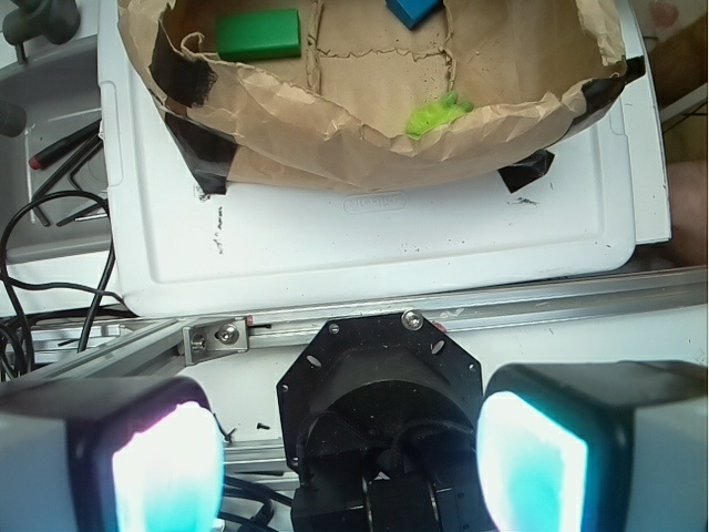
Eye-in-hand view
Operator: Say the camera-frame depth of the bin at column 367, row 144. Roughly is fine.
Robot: about 146 millimetres
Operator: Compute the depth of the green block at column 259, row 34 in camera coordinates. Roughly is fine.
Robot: about 249 millimetres
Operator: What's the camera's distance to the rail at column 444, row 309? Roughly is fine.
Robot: about 276 millimetres
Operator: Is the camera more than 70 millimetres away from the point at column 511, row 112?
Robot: yes
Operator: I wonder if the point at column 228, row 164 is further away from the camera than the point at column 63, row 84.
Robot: no
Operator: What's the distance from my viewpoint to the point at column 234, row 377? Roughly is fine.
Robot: about 296 millimetres
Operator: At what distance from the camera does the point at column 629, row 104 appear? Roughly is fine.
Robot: about 267 millimetres
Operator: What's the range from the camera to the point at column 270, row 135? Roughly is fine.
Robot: about 165 millimetres
